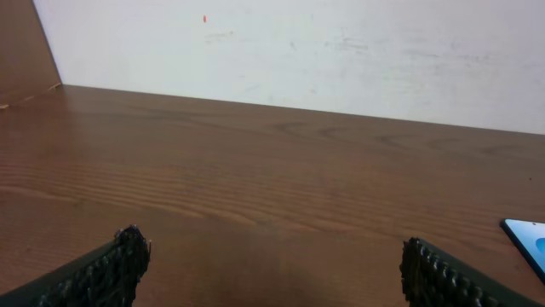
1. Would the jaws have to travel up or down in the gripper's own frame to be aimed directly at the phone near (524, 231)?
down
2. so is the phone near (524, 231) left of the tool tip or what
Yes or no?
no
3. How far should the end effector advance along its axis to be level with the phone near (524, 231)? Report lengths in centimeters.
about 18.7 cm
